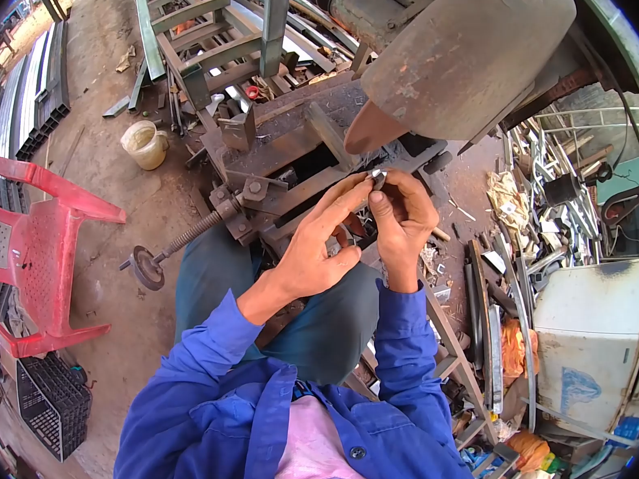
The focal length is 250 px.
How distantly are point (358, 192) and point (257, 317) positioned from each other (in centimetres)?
19.6

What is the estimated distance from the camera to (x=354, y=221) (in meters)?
0.32

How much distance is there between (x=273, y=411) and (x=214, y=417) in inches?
2.71

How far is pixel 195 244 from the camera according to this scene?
494mm

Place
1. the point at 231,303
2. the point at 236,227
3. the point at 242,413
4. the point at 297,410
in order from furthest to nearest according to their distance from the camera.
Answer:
the point at 236,227
the point at 231,303
the point at 297,410
the point at 242,413

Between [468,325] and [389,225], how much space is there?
1.01m

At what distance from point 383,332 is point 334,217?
0.21 metres

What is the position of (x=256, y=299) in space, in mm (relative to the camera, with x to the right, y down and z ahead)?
(-78, 75, 297)

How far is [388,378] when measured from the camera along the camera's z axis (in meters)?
0.35

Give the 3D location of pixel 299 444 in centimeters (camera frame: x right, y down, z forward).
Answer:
(-1.9, 20.8, 18.9)

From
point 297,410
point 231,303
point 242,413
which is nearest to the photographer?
point 242,413

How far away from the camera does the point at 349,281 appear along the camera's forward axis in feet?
1.65

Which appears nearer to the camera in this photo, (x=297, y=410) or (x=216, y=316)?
(x=297, y=410)

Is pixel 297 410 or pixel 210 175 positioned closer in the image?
pixel 297 410

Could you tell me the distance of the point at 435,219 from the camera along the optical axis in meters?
0.26

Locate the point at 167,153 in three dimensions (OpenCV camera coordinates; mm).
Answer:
(-585, -335, 798)

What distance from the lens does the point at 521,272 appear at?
2.529ft

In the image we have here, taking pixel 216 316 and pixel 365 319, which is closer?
pixel 216 316

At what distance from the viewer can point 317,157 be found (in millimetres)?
646

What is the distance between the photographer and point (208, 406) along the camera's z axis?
0.684 feet

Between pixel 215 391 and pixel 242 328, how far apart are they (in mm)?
123

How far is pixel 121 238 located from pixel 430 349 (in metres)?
1.02

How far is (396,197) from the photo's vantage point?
31.0cm
